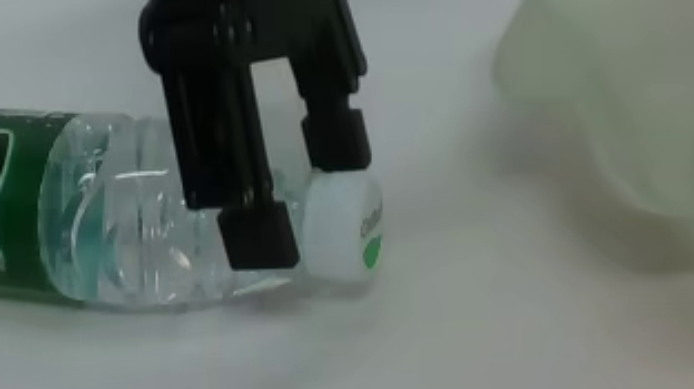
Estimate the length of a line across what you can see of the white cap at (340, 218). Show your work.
Real size ≈ 3.3 cm
Edge pixels: (340, 172), (340, 283)
Size in pixels = 283 − 172 = 111 px
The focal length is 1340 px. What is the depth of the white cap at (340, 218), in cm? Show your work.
Distance from the camera = focal length × real size / size in pixels = 1340 × 3.3 / 111 = 39.8 cm
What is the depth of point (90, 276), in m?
0.408
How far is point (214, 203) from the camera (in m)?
0.332
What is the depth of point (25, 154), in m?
0.413
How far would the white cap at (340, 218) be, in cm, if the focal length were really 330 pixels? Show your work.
Distance from the camera = focal length × real size / size in pixels = 330 × 3.3 / 111 = 9.8 cm
